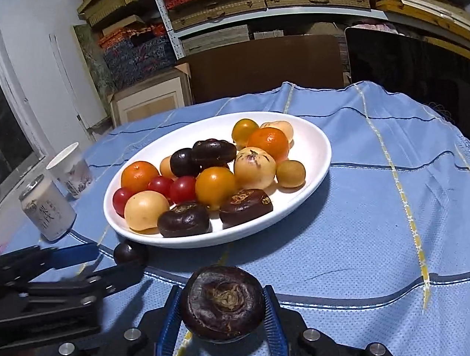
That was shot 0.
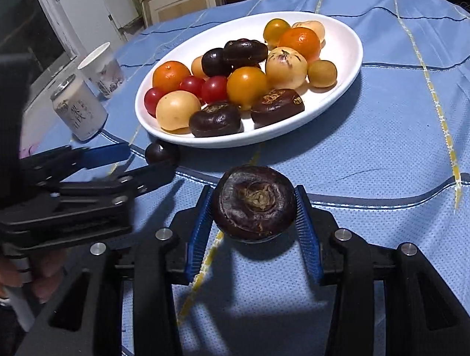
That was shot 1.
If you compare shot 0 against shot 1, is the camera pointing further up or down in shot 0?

Up

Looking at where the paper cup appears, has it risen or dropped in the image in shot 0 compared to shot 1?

Dropped

